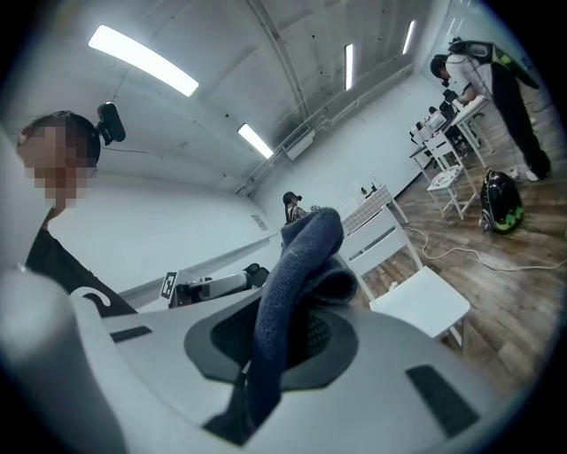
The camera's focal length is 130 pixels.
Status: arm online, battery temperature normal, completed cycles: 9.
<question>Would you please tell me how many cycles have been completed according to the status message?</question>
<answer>9 cycles.</answer>
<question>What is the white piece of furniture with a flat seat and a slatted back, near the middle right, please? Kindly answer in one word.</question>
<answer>Chair</answer>
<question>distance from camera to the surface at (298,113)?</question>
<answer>283 cm</answer>
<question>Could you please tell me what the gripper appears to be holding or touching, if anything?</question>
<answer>A dark blue cloth.</answer>
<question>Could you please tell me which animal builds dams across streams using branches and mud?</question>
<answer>Beavers build dams across streams using branches and mud.</answer>
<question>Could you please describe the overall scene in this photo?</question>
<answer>This is a wide, tilted view of a white-walled room with bright ceiling lights and a wood-look floor. Several people are around the room, along with white chairs and tables. A dark blue piece of fabric is prominent in the foreground, and the face of the person on the left is blurred out.</answer>
